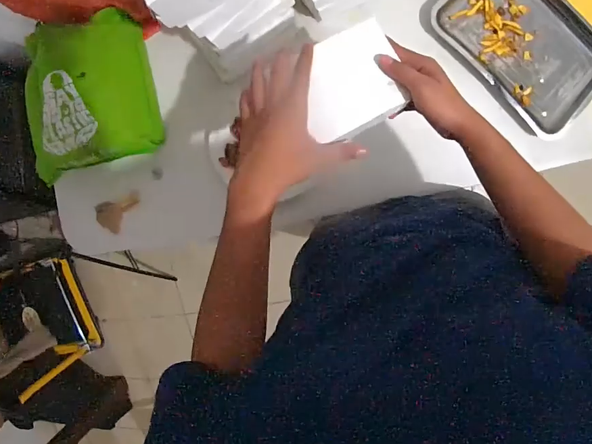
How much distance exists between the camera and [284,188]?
18.10 inches

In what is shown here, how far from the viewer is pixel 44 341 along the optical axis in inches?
47.88

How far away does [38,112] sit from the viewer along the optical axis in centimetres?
67.2

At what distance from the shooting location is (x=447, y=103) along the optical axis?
1.499 feet

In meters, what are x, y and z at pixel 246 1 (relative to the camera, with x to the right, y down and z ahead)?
(-0.082, -0.331, 0.567)

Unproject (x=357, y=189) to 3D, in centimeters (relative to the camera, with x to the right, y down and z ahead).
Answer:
(11.1, -5.9, 73.8)

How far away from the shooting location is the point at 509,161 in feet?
1.405

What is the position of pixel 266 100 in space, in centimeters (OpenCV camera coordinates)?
(-3.6, -14.3, 47.8)

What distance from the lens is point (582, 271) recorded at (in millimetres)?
326

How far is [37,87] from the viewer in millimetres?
661

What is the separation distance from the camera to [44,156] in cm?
69.8

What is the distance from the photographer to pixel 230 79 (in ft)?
2.474
